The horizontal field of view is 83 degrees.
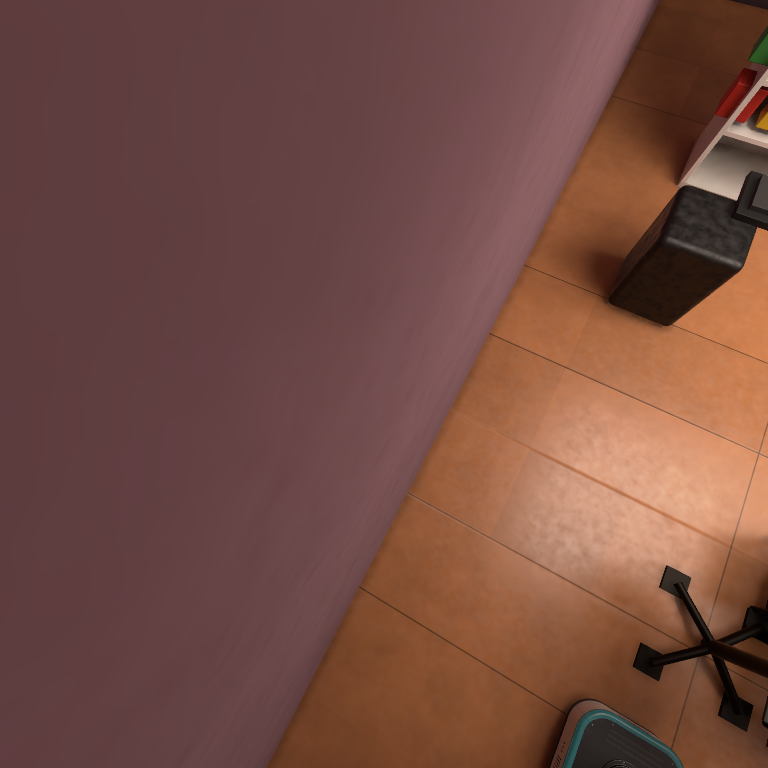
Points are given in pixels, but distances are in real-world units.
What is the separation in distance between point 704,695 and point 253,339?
111.77 inches

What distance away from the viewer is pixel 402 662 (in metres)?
2.163

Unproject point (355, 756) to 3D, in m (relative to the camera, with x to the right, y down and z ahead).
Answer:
(-0.135, 1.771, 2.053)

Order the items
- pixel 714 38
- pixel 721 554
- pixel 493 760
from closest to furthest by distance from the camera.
1. pixel 493 760
2. pixel 721 554
3. pixel 714 38

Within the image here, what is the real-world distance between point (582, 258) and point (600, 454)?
1.283 meters

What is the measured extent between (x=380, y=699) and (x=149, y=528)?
2.414 meters

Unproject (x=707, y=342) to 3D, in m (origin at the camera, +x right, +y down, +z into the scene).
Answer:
(1.939, -0.249, 2.589)

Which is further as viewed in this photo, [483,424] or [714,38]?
[714,38]

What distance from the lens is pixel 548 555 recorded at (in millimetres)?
2276

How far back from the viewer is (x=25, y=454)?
0.132 meters

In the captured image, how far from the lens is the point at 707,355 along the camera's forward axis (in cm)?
256.3

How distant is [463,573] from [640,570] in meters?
0.906

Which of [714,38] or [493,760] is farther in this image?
[714,38]

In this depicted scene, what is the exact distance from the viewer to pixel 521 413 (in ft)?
8.280

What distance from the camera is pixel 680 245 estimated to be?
208.7 centimetres

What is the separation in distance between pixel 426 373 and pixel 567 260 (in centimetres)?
237.2

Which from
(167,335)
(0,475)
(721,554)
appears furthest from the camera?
(721,554)

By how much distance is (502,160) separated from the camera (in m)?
0.599

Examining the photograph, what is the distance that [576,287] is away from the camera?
9.051 ft

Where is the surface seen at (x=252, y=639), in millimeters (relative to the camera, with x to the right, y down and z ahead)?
(-162, 316, 533)

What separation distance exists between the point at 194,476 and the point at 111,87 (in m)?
0.176

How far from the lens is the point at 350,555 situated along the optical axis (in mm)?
1149
